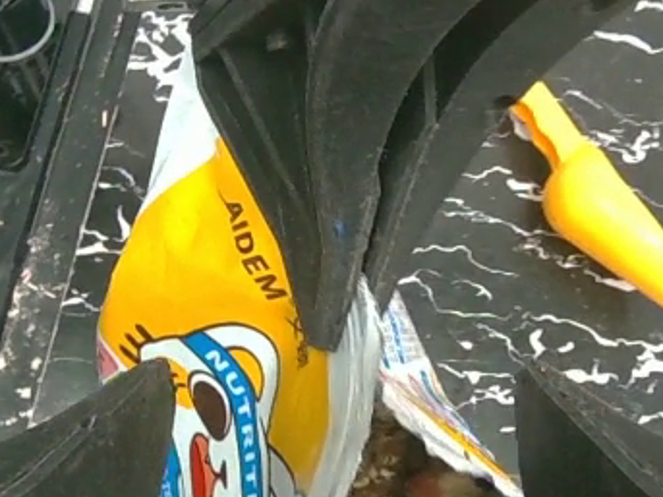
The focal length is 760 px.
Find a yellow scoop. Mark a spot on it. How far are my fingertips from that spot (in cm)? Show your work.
Where the fingertips would meet: at (341, 379), depth: about 14.9 cm
Yellow scoop: at (590, 204), depth: about 47.8 cm
Ahead = object depth - fingertip depth = 47.8 - 14.9 = 32.9 cm
Right of the fingertips: about 15.4 cm
Down from the fingertips: about -6.7 cm
Distance = sqrt(ahead^2 + right^2 + down^2) = sqrt(32.9^2 + 15.4^2 + (-6.7)^2) = 36.9 cm
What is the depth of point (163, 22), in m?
0.536
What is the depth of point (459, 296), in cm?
50.5
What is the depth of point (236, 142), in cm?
18.5
